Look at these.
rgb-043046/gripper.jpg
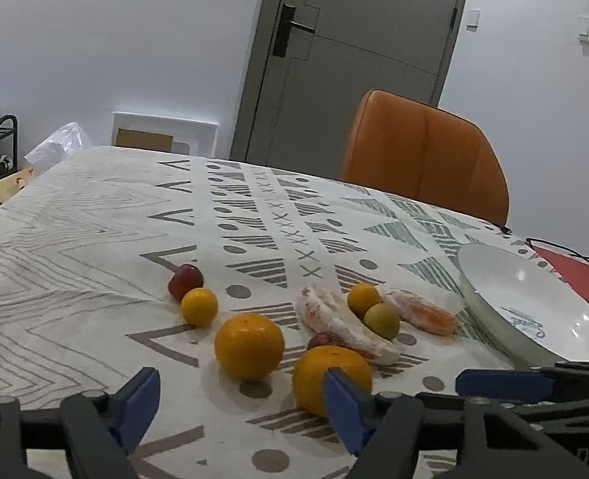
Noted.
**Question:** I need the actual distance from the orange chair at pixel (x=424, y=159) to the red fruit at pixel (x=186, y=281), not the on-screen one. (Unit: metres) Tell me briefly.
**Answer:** Looks like 0.787 m.

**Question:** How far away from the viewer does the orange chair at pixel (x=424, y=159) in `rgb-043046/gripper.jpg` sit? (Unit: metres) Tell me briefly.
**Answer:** It's roughly 0.915 m from the lens.

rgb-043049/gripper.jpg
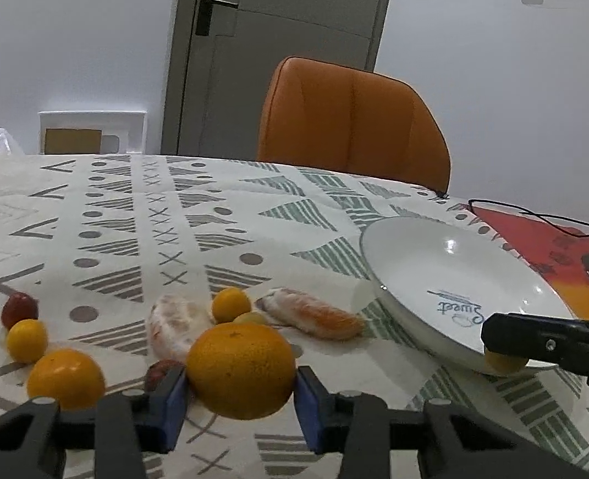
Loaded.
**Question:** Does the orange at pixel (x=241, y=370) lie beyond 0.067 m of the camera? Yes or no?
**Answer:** Yes

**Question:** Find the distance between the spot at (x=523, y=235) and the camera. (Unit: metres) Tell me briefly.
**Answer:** Depth: 0.597 m.

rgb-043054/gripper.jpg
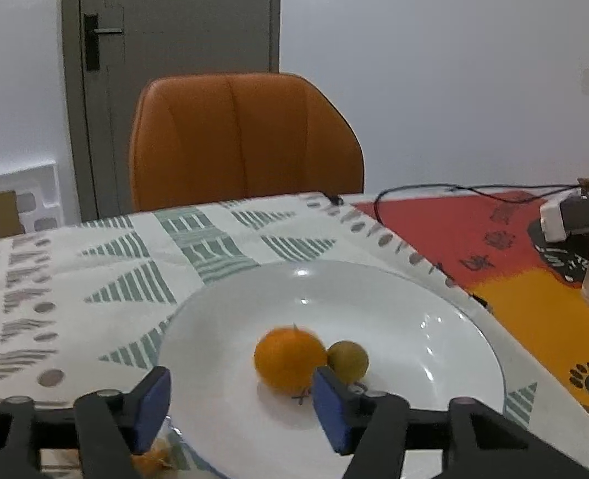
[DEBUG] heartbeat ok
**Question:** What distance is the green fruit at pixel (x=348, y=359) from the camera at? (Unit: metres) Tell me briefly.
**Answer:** Roughly 0.230 m from the viewpoint.

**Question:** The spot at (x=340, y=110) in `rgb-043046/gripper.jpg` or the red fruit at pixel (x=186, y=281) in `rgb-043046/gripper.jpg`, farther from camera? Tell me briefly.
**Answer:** The farther one is the spot at (x=340, y=110) in `rgb-043046/gripper.jpg`.

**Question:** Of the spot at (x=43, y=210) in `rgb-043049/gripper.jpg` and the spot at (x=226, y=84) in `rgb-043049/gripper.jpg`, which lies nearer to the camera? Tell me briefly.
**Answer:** The spot at (x=43, y=210) in `rgb-043049/gripper.jpg` is closer.

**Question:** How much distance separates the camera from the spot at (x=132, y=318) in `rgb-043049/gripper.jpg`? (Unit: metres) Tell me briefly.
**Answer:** About 0.237 m.

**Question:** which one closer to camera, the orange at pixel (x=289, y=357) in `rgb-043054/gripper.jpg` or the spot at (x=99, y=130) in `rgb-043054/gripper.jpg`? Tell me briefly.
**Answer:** The orange at pixel (x=289, y=357) in `rgb-043054/gripper.jpg` is the nearer one.

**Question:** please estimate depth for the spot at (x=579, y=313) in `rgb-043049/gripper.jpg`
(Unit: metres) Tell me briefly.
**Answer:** The depth is 0.403 m.

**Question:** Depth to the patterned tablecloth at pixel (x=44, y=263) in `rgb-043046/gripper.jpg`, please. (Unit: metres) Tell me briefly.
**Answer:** About 0.251 m from the camera.

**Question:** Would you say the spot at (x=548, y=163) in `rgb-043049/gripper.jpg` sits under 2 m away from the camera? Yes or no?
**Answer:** Yes

